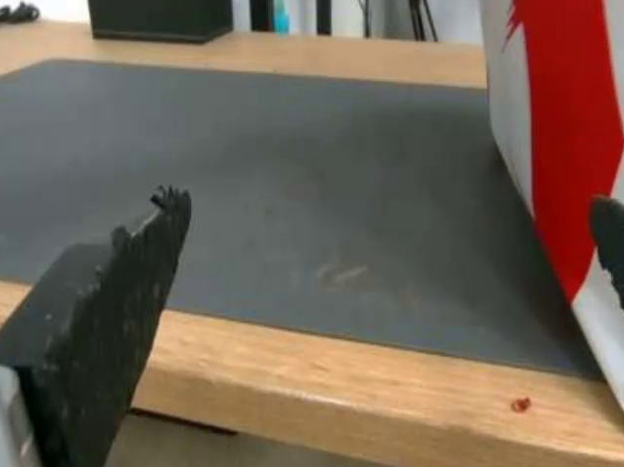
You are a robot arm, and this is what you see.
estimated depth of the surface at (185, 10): 764 mm.
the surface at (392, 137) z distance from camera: 444 mm.
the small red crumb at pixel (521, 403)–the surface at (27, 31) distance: 945 mm.
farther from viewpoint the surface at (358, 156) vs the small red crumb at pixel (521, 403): The surface at (358, 156).
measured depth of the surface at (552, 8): 207 mm.
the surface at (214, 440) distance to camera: 1241 mm.
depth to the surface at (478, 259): 296 mm.
